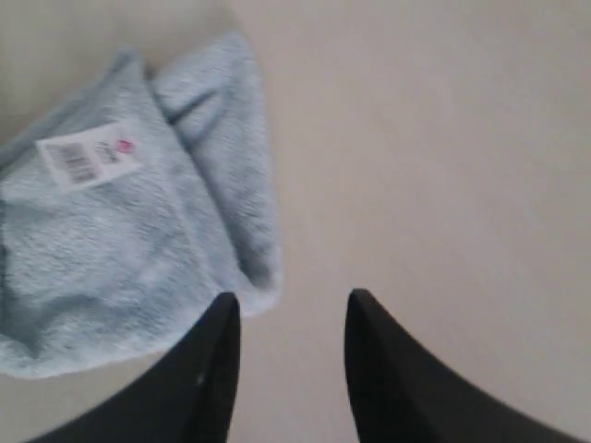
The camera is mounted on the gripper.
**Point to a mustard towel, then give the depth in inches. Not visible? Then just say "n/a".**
n/a

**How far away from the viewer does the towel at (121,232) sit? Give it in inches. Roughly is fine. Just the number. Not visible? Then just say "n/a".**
9

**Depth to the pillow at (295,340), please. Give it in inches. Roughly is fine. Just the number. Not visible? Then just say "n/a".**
n/a

